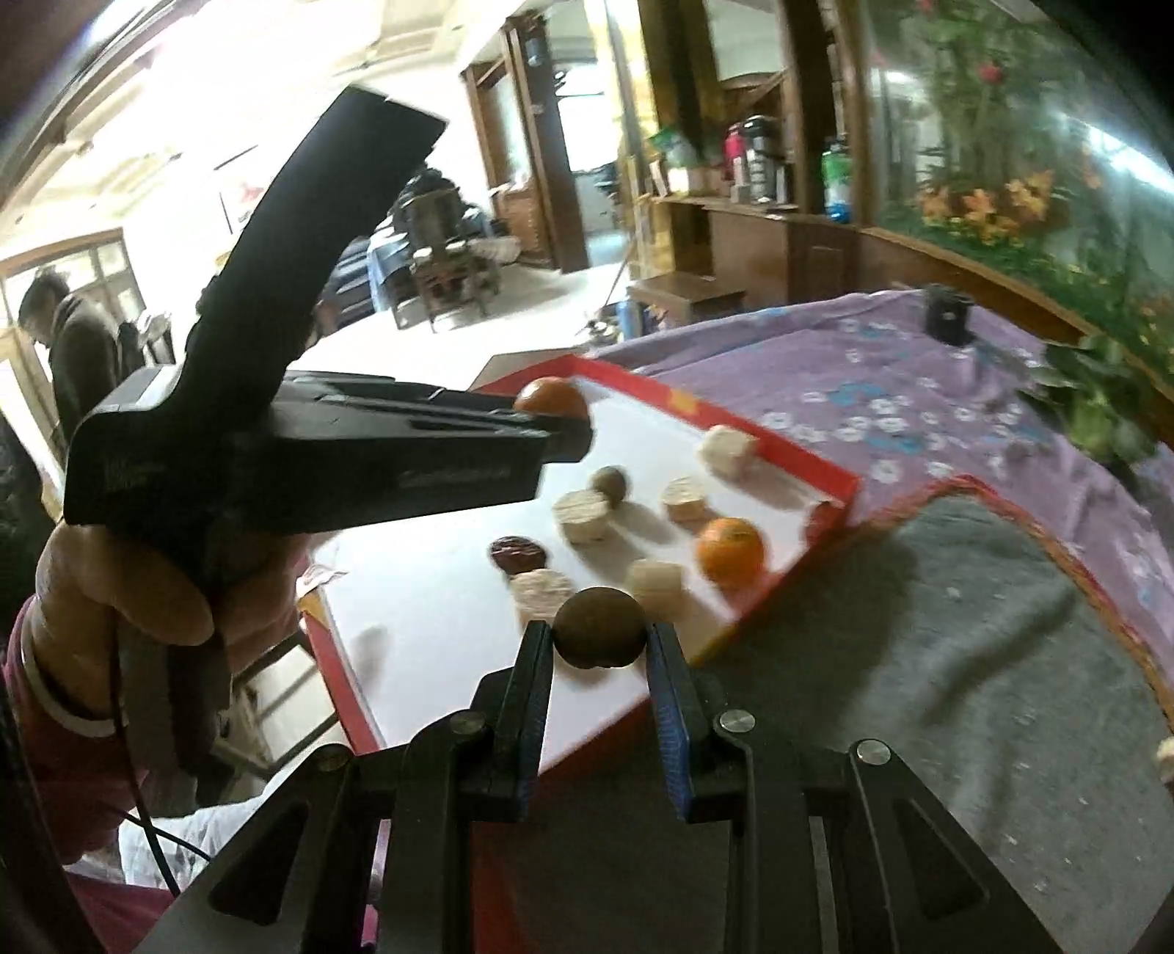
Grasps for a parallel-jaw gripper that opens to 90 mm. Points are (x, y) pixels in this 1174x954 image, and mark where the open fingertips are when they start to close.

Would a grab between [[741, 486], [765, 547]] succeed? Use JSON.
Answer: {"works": false, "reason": "misses"}

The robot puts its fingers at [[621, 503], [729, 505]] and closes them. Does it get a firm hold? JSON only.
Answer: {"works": false, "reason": "blocked"}

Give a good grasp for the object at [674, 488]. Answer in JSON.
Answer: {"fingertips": [[646, 508], [717, 502]]}

